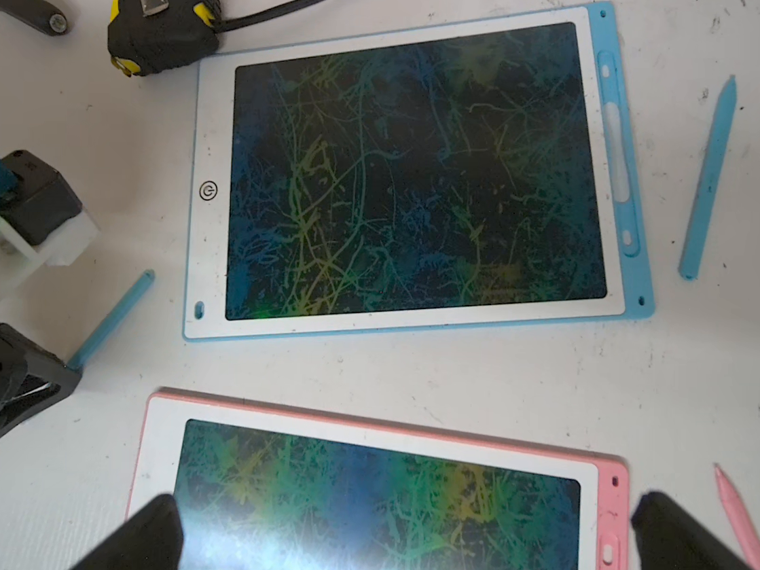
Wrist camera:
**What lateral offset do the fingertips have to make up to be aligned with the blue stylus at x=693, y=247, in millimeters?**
right: 165 millimeters

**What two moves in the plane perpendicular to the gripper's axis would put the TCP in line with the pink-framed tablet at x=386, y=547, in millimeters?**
left: 7 millimeters, down: 150 millimeters

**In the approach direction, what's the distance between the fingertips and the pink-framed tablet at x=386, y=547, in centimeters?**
9.6 centimeters

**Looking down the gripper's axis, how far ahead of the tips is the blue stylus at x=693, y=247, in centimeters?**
17.3 centimeters

